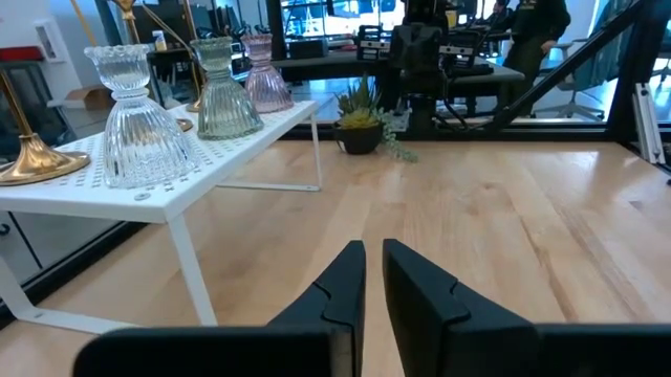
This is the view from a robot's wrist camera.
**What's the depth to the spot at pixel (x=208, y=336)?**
3.5 cm

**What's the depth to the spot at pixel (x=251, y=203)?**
50.9 cm

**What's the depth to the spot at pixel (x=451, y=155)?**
63.4 cm

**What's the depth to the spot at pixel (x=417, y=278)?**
7.6 cm

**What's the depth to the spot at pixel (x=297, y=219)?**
45.6 cm

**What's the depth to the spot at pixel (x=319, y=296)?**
6.8 cm

